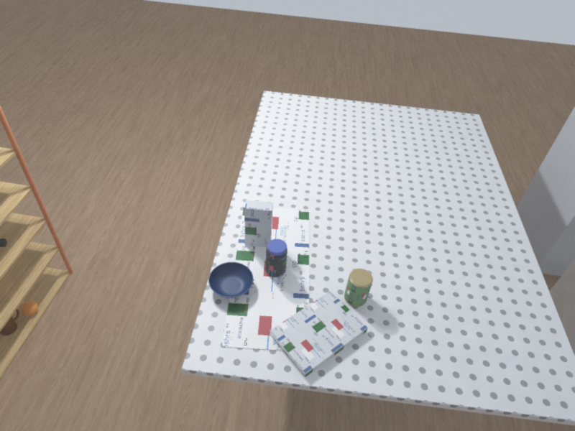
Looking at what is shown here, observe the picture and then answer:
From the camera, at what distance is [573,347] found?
2141 millimetres

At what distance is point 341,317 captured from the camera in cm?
135.1

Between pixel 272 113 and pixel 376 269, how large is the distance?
1.056 meters

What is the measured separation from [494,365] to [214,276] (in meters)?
0.889

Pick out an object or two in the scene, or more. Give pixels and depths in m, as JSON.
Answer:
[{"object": "box", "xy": [258, 223], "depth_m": 1.481}, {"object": "book", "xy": [318, 332], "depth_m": 1.306}, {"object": "can", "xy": [358, 287], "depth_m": 1.338}, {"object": "bowl", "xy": [231, 279], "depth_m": 1.448}]

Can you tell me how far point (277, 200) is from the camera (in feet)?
5.733

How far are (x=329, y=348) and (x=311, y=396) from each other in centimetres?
81.1

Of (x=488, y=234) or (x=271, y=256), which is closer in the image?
(x=271, y=256)

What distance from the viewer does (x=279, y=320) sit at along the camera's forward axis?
53.32 inches

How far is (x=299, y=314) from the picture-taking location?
53.01 inches

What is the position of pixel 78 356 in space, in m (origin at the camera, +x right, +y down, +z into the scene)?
(-0.961, 0.650, 2.030)

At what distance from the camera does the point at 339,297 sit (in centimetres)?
143.3

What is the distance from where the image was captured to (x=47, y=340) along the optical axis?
6.812 ft

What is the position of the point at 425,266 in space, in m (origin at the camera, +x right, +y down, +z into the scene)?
(0.486, 0.178, 1.551)

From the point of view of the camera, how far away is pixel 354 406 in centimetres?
194.6

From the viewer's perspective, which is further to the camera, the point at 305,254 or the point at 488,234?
the point at 488,234

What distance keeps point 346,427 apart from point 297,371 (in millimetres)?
819

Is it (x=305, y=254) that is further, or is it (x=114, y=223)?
(x=114, y=223)
